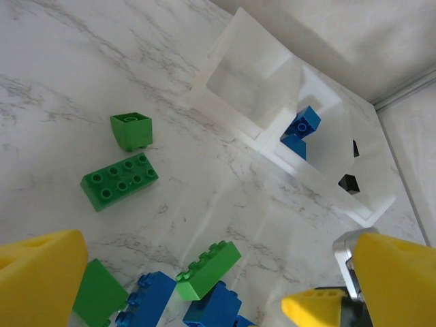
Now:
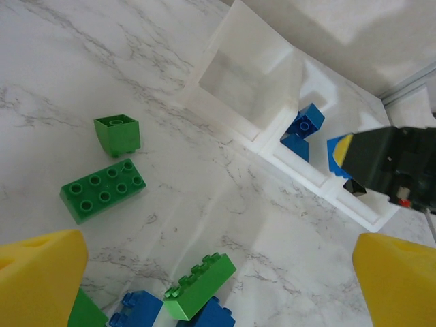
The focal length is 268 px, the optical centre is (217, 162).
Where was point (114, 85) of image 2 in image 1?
[127, 85]
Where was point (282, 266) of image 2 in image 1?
[282, 256]
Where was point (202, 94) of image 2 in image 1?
[209, 95]
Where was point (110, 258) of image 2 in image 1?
[126, 243]
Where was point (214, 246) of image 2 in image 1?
[220, 236]
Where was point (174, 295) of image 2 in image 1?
[186, 277]
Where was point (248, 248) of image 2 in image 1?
[251, 239]
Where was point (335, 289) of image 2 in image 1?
[331, 280]
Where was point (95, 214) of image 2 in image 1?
[113, 202]
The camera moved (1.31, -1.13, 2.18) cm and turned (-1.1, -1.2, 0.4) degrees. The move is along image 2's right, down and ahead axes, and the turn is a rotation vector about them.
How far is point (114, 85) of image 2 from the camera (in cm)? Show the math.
Same point in image 1: (127, 85)
Lens distortion: small
Without the rotation = (127, 85) rotated by (1.1, 1.2, -0.4) degrees = (132, 81)
Parallax in x = 132 - 114 = 18 px
Pixels from centre = 132 - 217 = -85 px
Depth = (focal length · move right - pixels from centre · move ahead) / parallax = (268 · 1.31 - (-85) · 2.18) / 18 = (351.08 - (-185.3)) / 18 = 536.38 / 18 = 29.8 cm
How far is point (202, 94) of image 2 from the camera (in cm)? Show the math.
Same point in image 1: (209, 95)
Lens distortion: small
Without the rotation = (209, 95) rotated by (1.1, 1.2, -0.4) degrees = (214, 90)
Parallax in x = 214 - 202 = 12 px
Pixels from centre = 214 - 217 = -3 px
Depth = (focal length · move right - pixels from centre · move ahead) / parallax = (268 · 1.31 - (-3) · 2.18) / 12 = (351.08 - (-6.54)) / 12 = 357.62 / 12 = 29.8 cm
